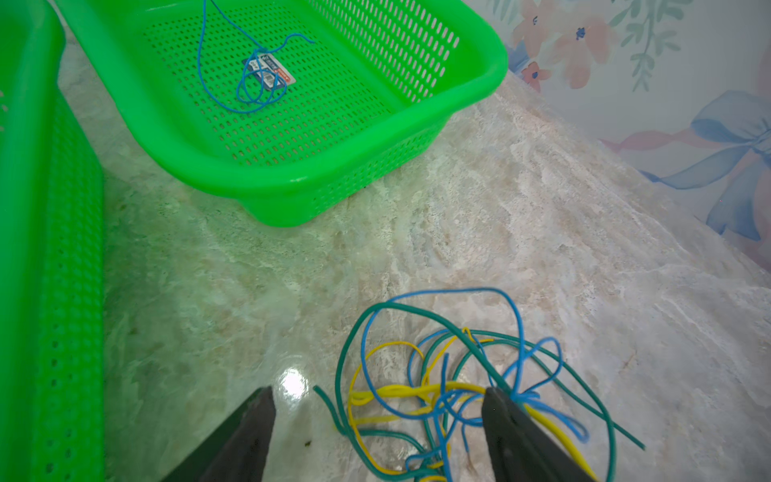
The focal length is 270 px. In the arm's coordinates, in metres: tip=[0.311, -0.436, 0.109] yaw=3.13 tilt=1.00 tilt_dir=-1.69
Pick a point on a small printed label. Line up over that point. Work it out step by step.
Small printed label: at (271, 66)
Where the gripper would land: (355, 404)
Error right in the picture: about -0.111 m
Error up in the picture: about 0.310 m
Picture right, in the arm's axes = (cos(yaw), sin(yaw)) = (cos(3.13), sin(3.13)) = (-1.000, 0.012)
Picture up, in the arm's axes = (-sin(yaw), cos(yaw)) = (-0.012, -1.000)
Move = error right * picture right + error up * picture up = -0.111 * (-1.000, 0.012) + 0.310 * (-0.012, -1.000) = (0.107, -0.311) m
New position = tip + move = (0.311, -0.436) + (0.107, -0.311) = (0.418, -0.747) m
Length of the move = sqrt(0.107^2 + (-0.311)^2) = 0.329 m
Lined up already (within 0.02 m)? 0.329 >= 0.02, so no
